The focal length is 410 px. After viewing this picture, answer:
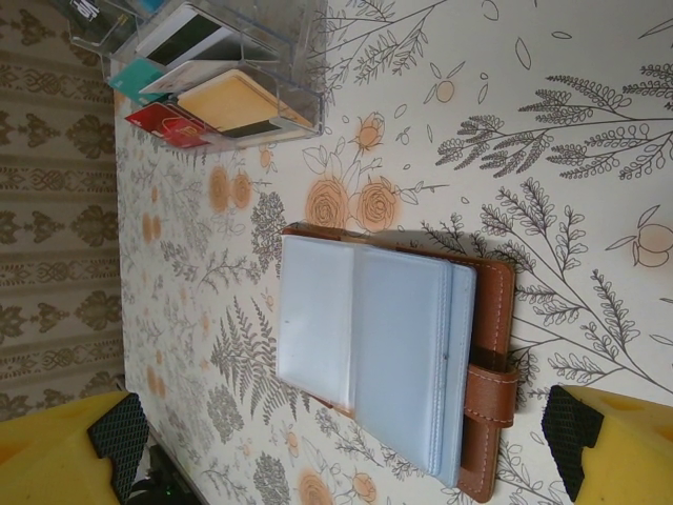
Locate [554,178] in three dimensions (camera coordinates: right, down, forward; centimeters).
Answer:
(7.8, -2.7, 14.7)

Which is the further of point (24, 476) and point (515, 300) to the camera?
point (515, 300)

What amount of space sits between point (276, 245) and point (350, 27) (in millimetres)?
145

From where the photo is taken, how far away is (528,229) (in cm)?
15.5

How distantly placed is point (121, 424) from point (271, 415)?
9.54 inches

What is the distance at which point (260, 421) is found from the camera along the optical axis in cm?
32.4

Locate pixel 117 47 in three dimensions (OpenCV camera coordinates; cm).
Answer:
(-16.7, -15.3, 30.5)

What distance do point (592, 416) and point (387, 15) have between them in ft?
0.64

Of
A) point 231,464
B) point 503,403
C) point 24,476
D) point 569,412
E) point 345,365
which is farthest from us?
point 231,464

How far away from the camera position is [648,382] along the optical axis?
0.13m

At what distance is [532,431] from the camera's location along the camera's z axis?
0.522ft

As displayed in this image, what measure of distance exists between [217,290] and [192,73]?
0.657 ft

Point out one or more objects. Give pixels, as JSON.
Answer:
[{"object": "clear tray", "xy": [300, 53]}]

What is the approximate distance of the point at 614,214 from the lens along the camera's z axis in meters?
0.13

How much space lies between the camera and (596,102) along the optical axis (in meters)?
0.14

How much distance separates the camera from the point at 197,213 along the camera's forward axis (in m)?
0.39

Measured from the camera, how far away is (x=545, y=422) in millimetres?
95

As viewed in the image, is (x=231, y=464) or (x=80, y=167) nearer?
(x=231, y=464)
